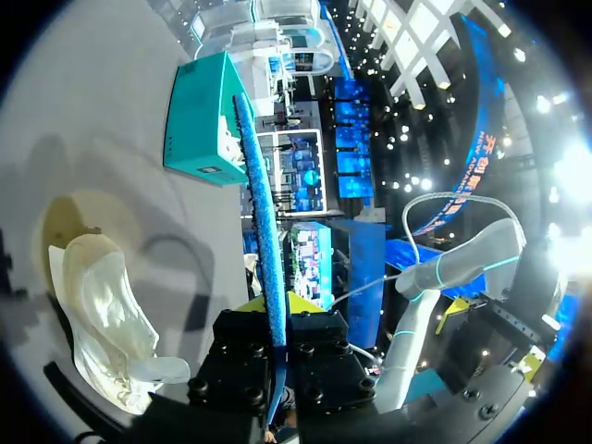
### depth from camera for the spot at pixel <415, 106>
3.6 m

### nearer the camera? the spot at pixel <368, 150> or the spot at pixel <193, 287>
the spot at pixel <193, 287>

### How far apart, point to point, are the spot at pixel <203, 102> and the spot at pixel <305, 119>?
6.7 m

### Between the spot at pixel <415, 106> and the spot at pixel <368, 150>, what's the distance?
2.6 m

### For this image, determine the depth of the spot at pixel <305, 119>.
6.1 m

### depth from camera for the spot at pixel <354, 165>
6.2 m

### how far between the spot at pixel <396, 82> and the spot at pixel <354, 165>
3.2 m

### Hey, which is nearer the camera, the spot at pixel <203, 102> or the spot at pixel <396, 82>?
the spot at pixel <203, 102>

